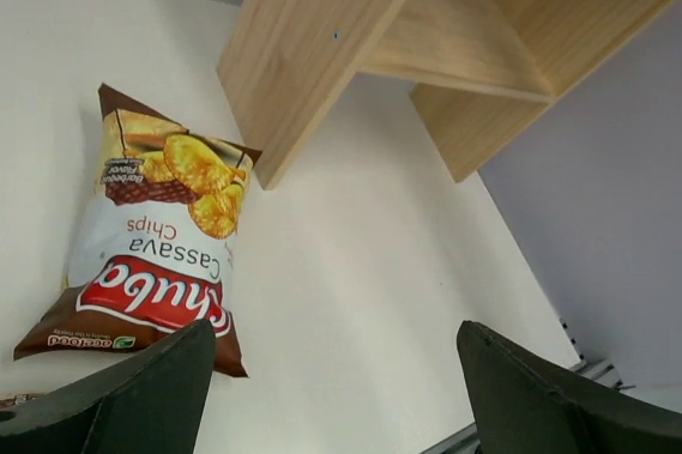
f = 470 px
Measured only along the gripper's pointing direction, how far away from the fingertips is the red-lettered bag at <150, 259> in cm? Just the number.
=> 17.4
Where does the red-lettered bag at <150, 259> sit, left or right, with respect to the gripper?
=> left
